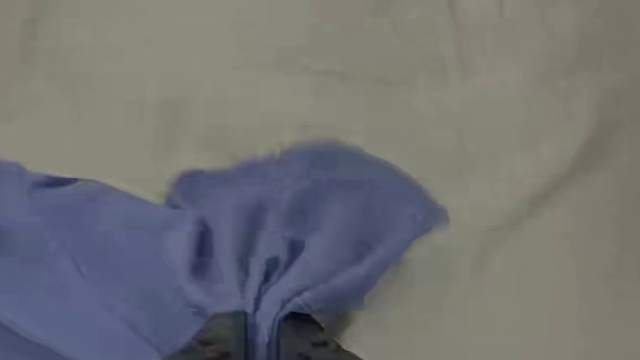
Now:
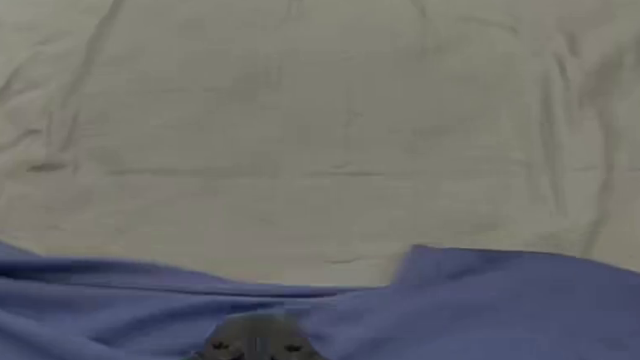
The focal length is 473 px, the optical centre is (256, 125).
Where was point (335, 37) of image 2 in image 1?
[29, 166]
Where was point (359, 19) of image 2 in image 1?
[70, 136]
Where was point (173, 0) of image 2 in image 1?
out of view
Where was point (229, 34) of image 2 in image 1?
out of view
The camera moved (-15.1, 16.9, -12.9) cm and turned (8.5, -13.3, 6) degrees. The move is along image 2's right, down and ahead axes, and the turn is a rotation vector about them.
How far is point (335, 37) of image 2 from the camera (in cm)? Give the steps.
Match in image 1: (29, 166)
Lens distortion: too large to triangulate
Depth by eye ≈ 44.3 cm
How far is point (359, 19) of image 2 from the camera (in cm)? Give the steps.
Match in image 1: (70, 136)
Lens distortion: too large to triangulate
Depth by eye ≈ 45.4 cm
